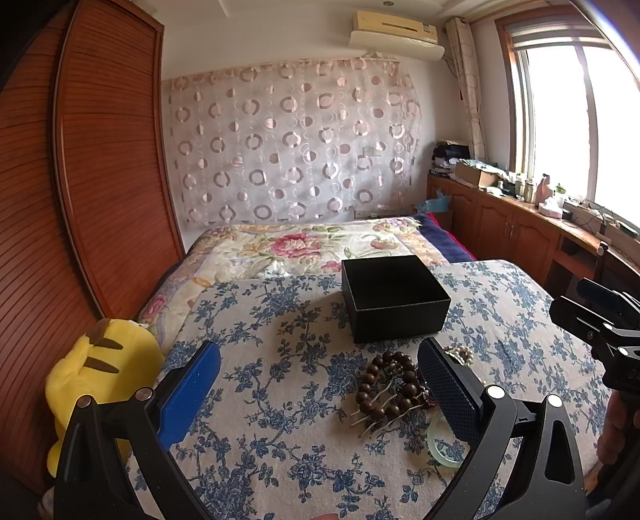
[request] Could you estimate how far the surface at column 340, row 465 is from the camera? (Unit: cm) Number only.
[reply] 17.3
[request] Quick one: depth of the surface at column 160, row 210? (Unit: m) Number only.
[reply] 1.044
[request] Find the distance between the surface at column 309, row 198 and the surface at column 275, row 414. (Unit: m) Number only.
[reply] 2.101
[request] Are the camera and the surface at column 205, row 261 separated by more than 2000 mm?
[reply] no
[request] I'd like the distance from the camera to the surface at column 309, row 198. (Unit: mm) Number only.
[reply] 2159
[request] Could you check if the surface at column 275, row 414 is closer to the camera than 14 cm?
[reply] no
